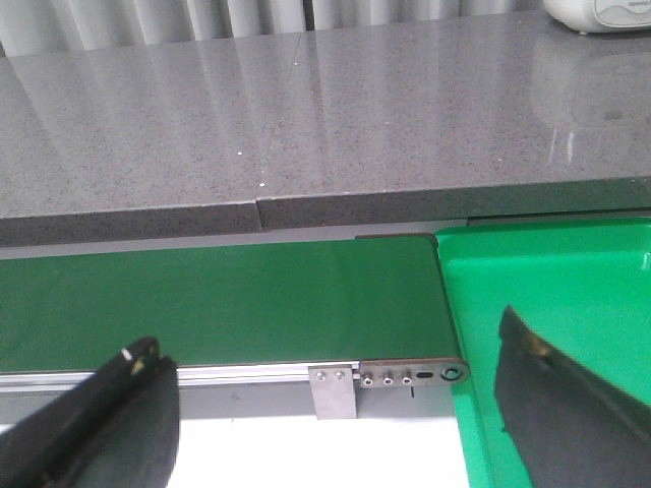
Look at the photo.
Is the point at (275, 269) in excess of 100 centimeters from the lens?
Answer:
No
need distance the point at (416, 328) to the point at (183, 406)
Answer:
The distance of the point at (416, 328) from the point at (183, 406) is about 21.8 centimeters.
I want to know how far the point at (377, 301) is from the camera.
Answer:
The range from the camera to the point at (377, 301) is 42.8 centimeters.
Straight-line distance, the point at (377, 301) to the point at (288, 287)?
Answer:
distance from the point at (377, 301) to the point at (288, 287) is roughly 8.2 centimeters
Range to the point at (347, 398)?
Answer:
The depth at the point at (347, 398) is 40.2 centimeters.
What depth does the camera see the point at (183, 406) at?
Answer:
The depth at the point at (183, 406) is 44.7 centimeters.
Quick one: the point at (217, 104) or the point at (288, 287), which is farther out from the camera?
Answer:
Looking at the point at (288, 287) and the point at (217, 104), the one further back is the point at (217, 104).
